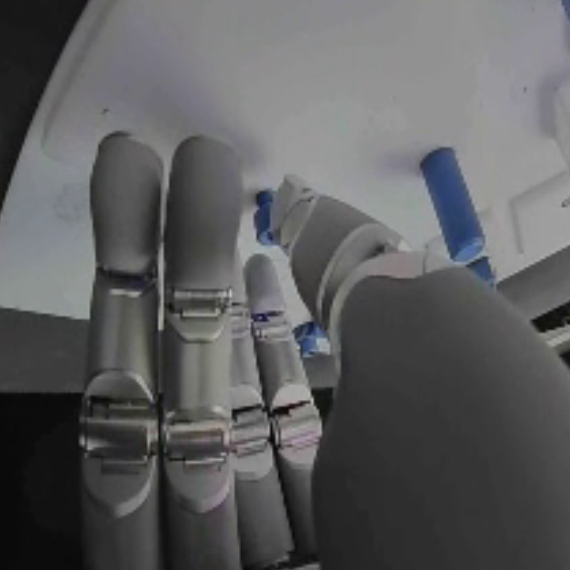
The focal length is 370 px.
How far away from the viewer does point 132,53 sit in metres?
0.092

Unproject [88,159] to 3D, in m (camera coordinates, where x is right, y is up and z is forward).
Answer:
(-0.065, 0.034, 0.113)

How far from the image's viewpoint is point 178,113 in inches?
4.43

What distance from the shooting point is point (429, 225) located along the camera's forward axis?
0.214 meters

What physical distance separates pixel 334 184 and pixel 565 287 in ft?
1.688

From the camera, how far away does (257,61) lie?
10.5 cm

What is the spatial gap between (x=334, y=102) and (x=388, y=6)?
0.034 meters

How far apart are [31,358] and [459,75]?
0.289 m

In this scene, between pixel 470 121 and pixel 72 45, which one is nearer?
pixel 72 45

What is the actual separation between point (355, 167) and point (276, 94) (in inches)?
2.08

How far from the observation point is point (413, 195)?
18.3 centimetres

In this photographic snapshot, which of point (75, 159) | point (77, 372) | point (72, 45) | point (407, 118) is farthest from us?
point (77, 372)

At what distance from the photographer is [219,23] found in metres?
0.092

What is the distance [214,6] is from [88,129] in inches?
1.87

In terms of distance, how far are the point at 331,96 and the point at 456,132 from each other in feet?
0.214

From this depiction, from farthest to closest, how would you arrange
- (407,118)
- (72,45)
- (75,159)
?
1. (407,118)
2. (75,159)
3. (72,45)

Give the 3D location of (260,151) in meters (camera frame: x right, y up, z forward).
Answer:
(-0.010, 0.040, 0.137)

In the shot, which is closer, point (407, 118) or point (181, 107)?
point (181, 107)

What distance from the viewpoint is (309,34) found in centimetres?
10.2

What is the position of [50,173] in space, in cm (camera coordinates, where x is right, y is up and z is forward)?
(-8.6, 3.4, 12.2)

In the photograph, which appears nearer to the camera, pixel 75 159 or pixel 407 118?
pixel 75 159

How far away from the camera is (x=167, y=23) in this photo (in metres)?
0.088

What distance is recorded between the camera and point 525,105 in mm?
138
